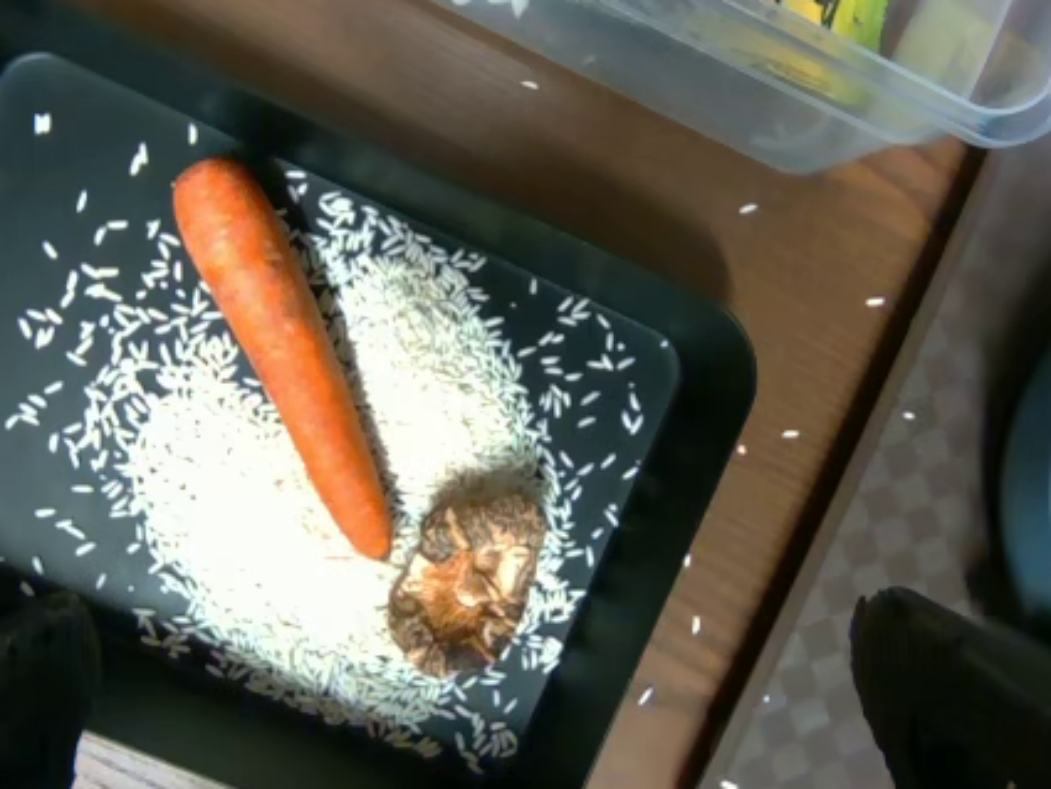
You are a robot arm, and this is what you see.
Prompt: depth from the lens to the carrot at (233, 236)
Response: 9.5 in.

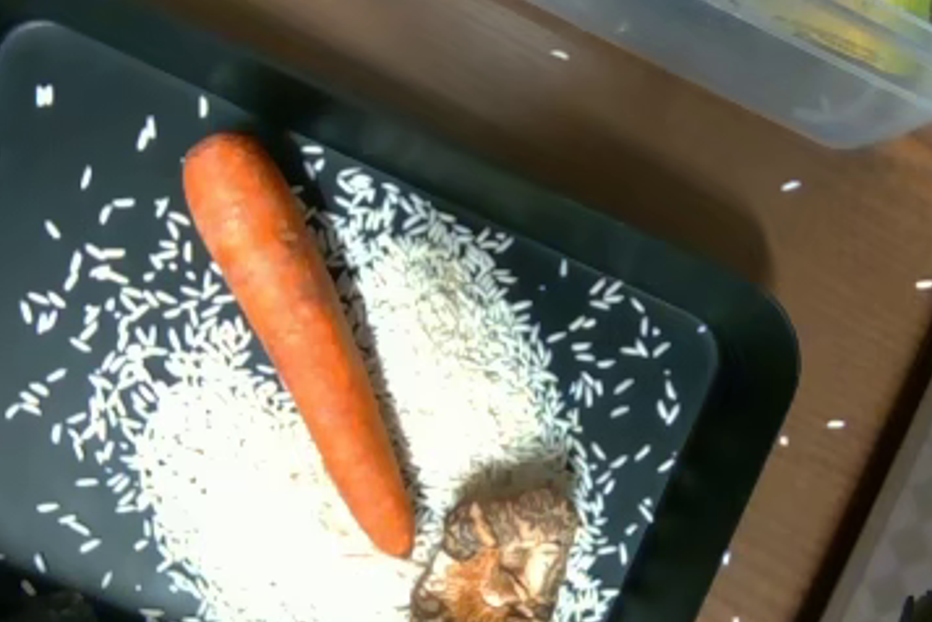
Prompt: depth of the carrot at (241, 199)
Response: 9.4 in.

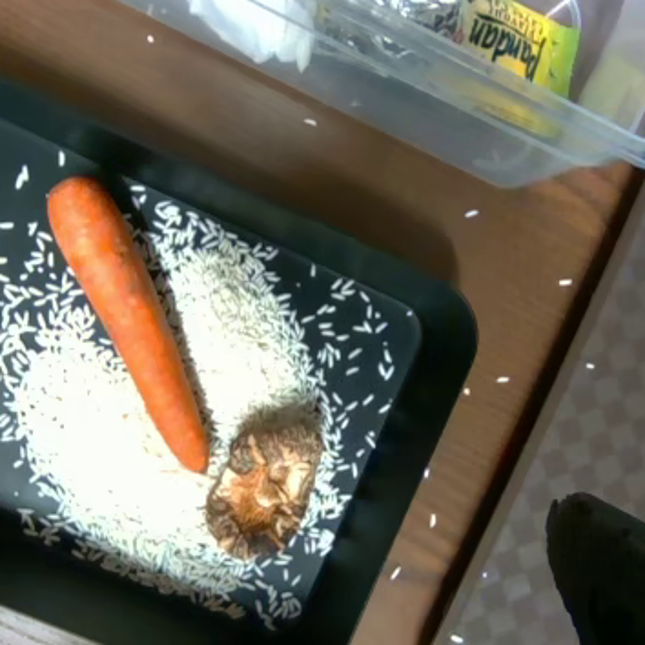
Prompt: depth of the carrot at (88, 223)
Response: 9.4 in.

